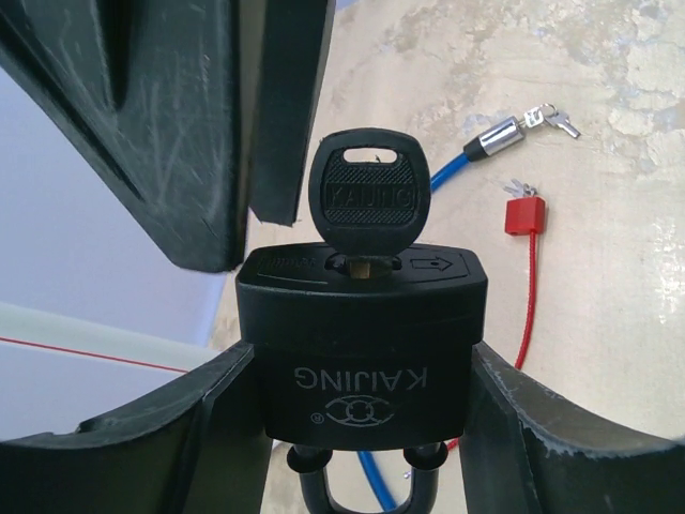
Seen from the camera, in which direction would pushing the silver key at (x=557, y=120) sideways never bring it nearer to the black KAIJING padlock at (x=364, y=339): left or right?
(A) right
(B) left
(A) right
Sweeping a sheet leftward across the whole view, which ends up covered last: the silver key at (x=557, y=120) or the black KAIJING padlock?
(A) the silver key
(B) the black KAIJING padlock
(B) the black KAIJING padlock
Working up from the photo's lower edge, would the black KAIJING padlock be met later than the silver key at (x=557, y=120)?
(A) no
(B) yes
(A) no
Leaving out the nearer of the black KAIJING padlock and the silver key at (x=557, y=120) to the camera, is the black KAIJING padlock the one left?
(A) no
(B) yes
(A) no
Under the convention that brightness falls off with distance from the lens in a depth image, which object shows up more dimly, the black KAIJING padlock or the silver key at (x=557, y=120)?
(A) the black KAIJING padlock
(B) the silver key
(B) the silver key
